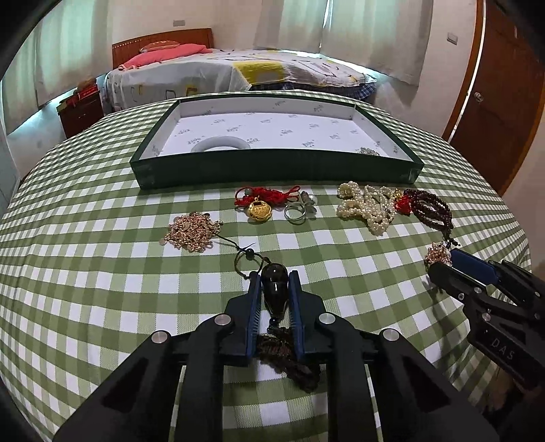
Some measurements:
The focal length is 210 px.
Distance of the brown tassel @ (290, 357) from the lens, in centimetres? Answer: approximately 9.5 cm
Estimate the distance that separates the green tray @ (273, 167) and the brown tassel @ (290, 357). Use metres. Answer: approximately 0.154 m
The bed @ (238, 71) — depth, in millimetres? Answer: approximately 481 mm
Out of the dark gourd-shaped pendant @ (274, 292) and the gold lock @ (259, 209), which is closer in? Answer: the dark gourd-shaped pendant
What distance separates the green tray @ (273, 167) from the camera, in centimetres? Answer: approximately 18.5 cm
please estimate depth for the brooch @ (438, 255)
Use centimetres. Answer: approximately 14.4 cm
